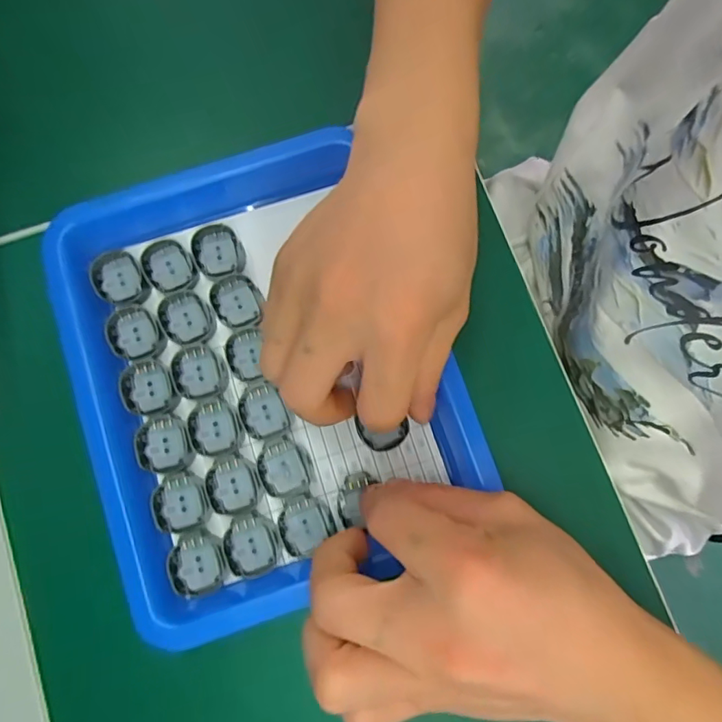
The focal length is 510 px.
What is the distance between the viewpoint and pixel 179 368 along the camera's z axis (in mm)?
256

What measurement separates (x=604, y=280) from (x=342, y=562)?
0.641ft

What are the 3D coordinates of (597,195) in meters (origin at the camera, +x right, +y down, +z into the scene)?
(0.144, -0.101, 0.310)

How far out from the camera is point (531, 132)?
118.2cm

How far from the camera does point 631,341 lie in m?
0.264

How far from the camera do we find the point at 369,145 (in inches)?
8.30

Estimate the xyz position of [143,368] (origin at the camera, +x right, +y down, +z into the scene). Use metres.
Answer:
(-0.110, 0.004, 0.256)

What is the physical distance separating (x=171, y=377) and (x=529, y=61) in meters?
1.165

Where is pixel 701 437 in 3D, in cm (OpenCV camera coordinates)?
(17.7, 4.0, 26.3)

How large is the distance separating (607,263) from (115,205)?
255 mm

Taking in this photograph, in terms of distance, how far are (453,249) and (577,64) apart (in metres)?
1.204

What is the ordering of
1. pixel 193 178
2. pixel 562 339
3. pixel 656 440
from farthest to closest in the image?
pixel 562 339 > pixel 656 440 > pixel 193 178

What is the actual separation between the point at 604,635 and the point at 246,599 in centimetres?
14.6

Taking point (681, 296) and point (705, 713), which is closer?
point (705, 713)

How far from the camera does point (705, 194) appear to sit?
0.206m

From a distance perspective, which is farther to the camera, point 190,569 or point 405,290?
point 190,569

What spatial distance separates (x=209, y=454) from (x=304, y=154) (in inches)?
6.34

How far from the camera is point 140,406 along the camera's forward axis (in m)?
0.254

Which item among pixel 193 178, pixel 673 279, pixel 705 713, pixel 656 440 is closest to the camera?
pixel 705 713

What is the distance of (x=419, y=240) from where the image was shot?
18.5cm

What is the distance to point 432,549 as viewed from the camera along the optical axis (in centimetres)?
17.5

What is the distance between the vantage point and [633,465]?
0.299 m

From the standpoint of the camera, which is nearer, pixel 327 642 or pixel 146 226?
pixel 327 642
